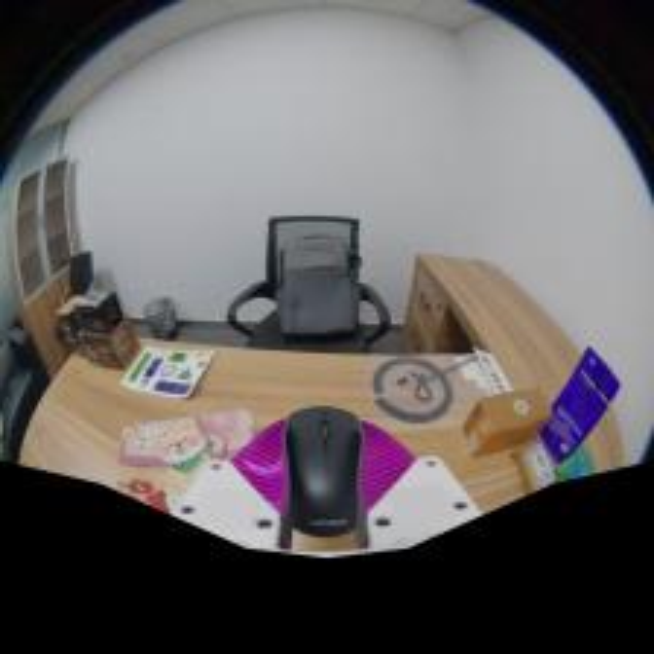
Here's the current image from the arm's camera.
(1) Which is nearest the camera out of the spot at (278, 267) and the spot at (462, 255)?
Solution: the spot at (278, 267)
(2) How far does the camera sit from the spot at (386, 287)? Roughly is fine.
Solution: roughly 163 centimeters
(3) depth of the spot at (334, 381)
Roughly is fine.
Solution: roughly 47 centimeters
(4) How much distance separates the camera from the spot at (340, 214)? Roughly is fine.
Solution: roughly 139 centimeters
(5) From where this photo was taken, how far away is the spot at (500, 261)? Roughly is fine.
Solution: roughly 108 centimeters
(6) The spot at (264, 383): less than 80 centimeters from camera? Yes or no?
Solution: yes
